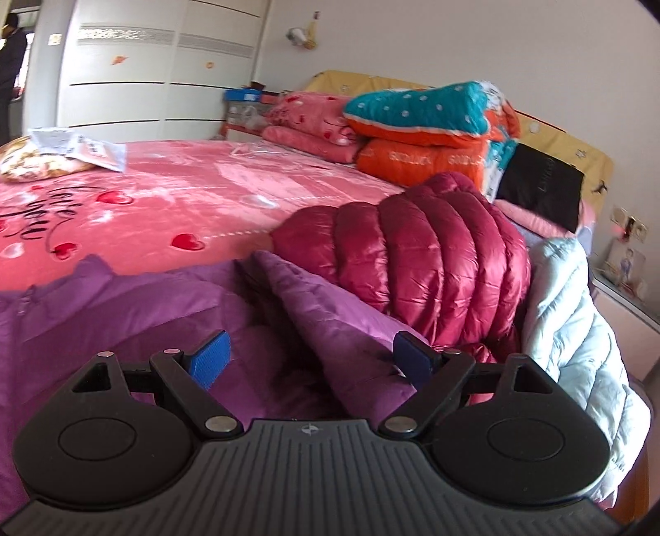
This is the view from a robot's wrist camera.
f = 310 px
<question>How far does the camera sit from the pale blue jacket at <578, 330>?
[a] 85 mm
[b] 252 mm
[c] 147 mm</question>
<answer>[b] 252 mm</answer>
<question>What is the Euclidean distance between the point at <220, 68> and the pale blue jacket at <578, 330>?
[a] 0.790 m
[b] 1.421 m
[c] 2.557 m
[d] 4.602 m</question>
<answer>[c] 2.557 m</answer>
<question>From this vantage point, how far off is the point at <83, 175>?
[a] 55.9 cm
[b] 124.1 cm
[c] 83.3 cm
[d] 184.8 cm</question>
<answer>[a] 55.9 cm</answer>
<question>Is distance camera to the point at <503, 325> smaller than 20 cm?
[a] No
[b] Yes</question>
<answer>[a] No</answer>
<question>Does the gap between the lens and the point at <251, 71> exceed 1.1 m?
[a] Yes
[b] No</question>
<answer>[a] Yes</answer>
